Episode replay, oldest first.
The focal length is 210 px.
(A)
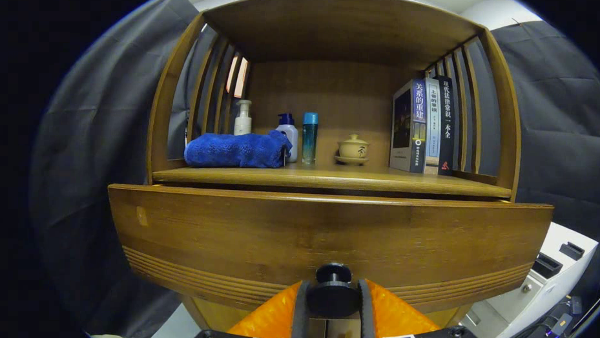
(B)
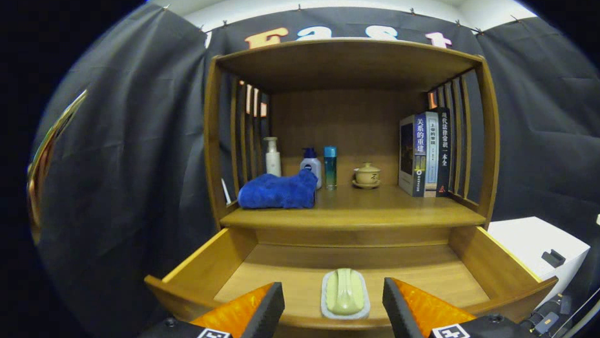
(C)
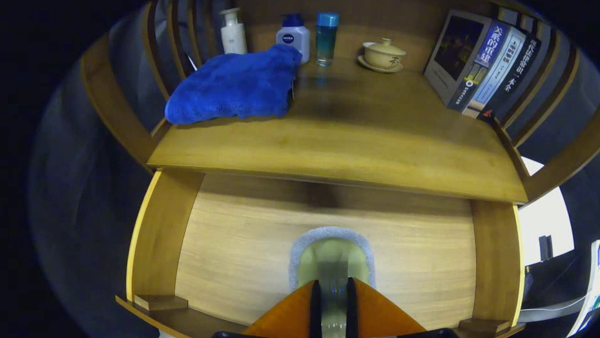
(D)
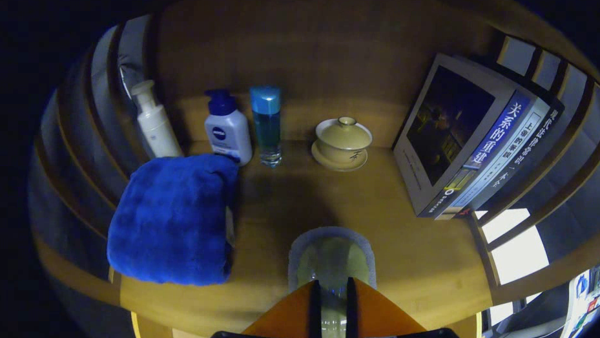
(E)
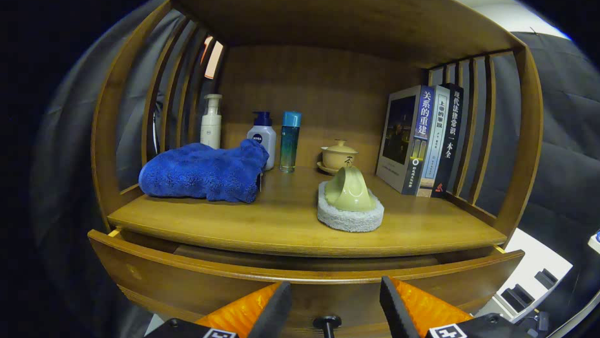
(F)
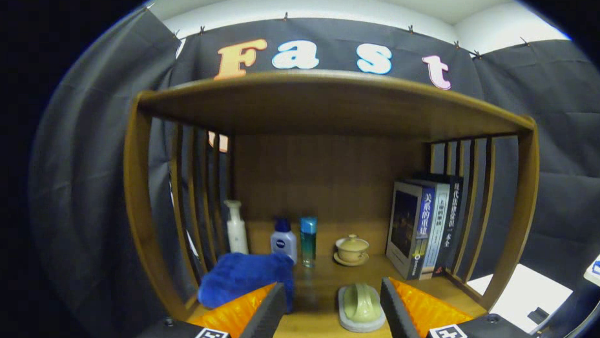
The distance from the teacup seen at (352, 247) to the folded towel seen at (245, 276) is 10.2 inches.
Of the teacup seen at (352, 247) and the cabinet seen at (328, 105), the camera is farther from the teacup.
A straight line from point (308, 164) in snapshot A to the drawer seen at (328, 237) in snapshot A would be 13.7 inches long.
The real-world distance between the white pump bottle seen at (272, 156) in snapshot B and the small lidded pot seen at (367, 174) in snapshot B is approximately 11.3 inches.
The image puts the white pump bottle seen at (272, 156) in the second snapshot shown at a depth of 25.0 inches.
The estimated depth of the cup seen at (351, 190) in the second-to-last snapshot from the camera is 8.5 inches.
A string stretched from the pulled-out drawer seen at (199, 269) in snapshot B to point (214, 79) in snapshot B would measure 15.9 inches.
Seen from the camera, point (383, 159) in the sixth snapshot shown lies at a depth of 21.0 inches.
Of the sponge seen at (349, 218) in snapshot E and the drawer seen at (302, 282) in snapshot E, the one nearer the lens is the drawer.
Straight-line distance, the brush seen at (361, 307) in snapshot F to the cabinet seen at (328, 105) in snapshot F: 13.4 inches.
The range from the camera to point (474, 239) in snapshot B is 11.2 inches.
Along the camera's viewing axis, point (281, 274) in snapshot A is 5.9 inches out.
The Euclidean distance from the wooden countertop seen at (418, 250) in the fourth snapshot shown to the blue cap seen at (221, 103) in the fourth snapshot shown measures 13.2 inches.
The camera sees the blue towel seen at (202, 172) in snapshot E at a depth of 9.3 inches.
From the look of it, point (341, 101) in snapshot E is 19.3 inches from the camera.
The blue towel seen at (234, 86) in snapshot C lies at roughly 8.7 inches from the camera.
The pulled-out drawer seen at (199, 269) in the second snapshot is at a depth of 11.0 inches.
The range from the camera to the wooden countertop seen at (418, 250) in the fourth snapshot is 9.0 inches.
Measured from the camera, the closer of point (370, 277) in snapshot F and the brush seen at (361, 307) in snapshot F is the brush seen at (361, 307) in snapshot F.
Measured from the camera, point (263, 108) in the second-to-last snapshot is 19.4 inches away.
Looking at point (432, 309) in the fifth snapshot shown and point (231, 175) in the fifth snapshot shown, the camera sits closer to point (432, 309) in the fifth snapshot shown.
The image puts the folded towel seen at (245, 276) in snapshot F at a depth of 13.0 inches.
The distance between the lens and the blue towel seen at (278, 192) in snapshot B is 17.2 inches.
